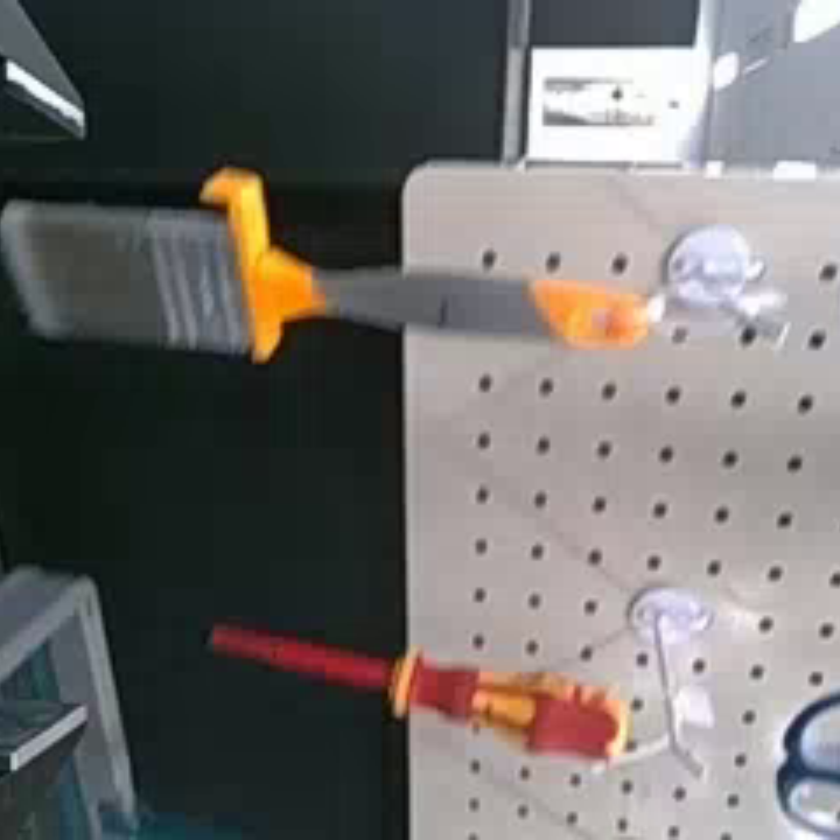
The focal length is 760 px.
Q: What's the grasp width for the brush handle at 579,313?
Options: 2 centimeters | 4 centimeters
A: 2 centimeters
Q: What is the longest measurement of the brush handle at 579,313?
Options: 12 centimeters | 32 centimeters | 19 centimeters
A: 12 centimeters
